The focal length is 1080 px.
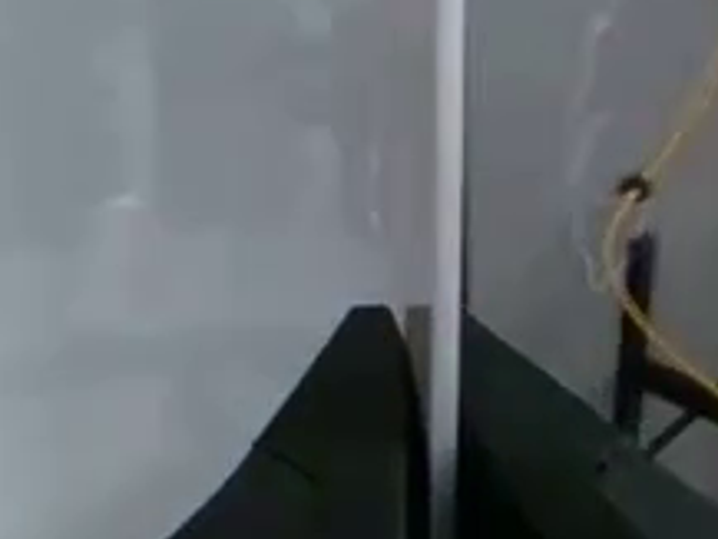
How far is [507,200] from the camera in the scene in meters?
2.072

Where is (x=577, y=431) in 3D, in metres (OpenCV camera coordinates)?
(0.016, 0.012, 0.081)

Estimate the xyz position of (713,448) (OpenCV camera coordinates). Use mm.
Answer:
(946, 477, 3008)

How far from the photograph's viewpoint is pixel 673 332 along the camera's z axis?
107.83 inches

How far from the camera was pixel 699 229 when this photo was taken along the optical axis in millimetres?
2675

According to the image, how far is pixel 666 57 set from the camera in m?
2.333

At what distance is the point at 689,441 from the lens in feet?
9.543

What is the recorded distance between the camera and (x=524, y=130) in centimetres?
204.7

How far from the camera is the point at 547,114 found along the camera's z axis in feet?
6.841

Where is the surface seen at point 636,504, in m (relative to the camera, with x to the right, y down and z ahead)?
(0.017, 0.015, 0.070)

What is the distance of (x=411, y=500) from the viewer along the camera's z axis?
3.40 inches

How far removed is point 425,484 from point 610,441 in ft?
0.049

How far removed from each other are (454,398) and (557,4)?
2.006 meters

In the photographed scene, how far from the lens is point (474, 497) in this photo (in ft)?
0.247
